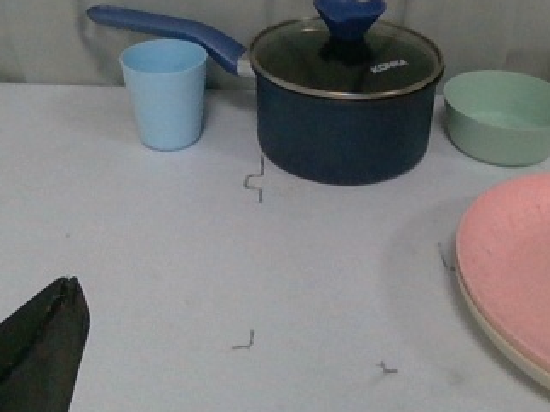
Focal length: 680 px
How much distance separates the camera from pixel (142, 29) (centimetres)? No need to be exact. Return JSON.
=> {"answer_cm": 63}
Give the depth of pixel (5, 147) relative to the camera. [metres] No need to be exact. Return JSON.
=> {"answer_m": 0.62}
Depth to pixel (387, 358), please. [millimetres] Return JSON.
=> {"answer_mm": 428}
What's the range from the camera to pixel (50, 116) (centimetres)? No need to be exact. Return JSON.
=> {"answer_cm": 67}
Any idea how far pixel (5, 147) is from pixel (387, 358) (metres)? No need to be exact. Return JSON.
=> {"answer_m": 0.40}
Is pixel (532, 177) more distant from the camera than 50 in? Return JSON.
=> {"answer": false}
